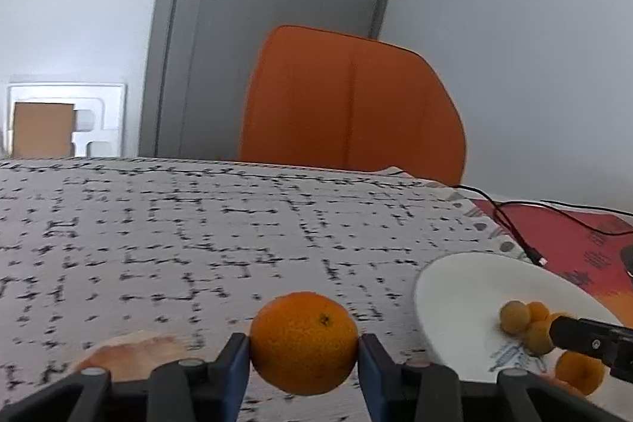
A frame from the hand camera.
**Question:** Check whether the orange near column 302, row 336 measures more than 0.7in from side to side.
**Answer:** Yes.

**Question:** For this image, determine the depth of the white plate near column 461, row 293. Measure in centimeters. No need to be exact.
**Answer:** 32cm.

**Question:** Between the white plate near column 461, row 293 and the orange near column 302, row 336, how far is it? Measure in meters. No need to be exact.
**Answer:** 0.22m.

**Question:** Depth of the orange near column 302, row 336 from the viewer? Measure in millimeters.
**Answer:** 135mm.

